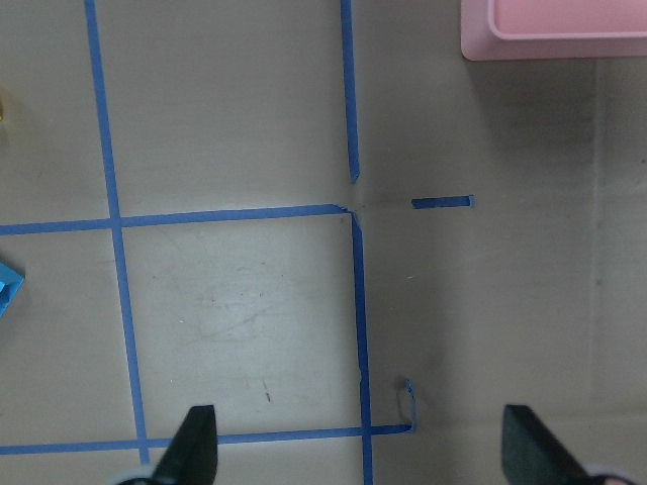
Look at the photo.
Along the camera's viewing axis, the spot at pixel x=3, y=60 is 44.5 centimeters out.
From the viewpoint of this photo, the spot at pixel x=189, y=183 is 46.2 centimeters away.
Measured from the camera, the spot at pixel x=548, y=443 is 12.0 centimeters away.
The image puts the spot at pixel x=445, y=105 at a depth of 45.2 centimeters.
